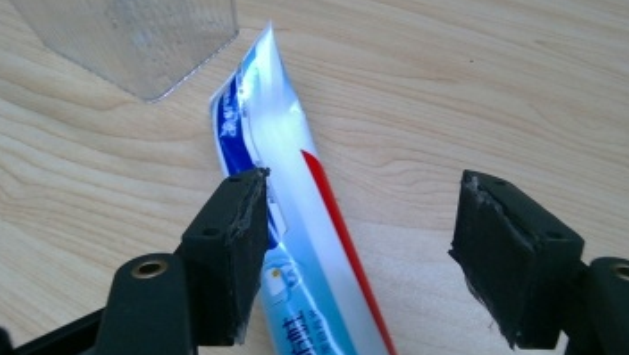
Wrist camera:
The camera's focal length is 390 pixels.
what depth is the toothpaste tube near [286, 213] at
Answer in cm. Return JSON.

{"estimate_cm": 14.5}

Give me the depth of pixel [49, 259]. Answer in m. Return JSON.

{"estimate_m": 0.173}

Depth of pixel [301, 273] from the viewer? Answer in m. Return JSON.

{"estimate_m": 0.132}

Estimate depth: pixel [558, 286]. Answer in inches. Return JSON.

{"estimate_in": 2.7}

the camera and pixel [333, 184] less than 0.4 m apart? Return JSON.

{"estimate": true}

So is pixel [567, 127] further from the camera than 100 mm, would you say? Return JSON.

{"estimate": true}

